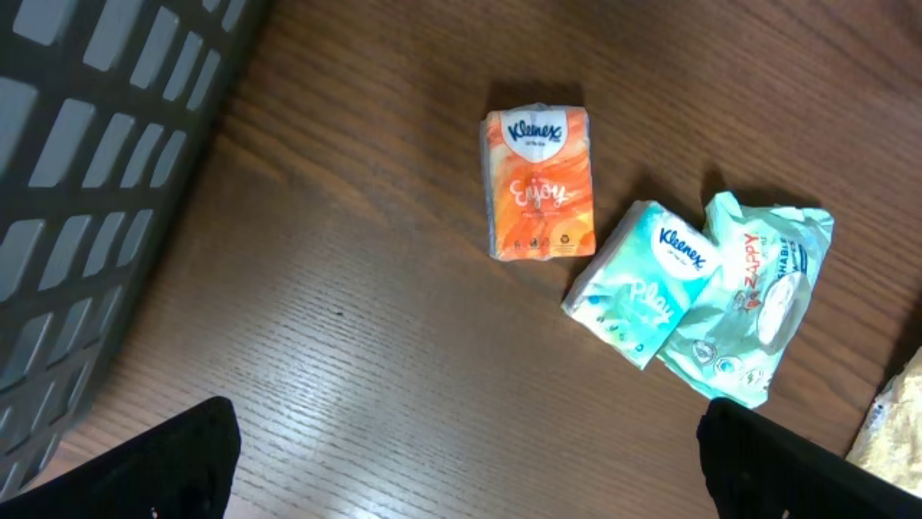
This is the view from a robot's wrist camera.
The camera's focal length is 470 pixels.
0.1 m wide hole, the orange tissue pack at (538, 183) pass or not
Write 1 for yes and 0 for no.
1
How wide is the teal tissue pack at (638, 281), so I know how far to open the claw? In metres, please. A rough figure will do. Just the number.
0.07
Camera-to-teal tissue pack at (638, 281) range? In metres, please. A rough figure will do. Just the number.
0.24
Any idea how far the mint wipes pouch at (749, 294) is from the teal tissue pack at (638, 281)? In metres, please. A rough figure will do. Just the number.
0.06
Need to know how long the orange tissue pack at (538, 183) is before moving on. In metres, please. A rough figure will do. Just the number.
0.08
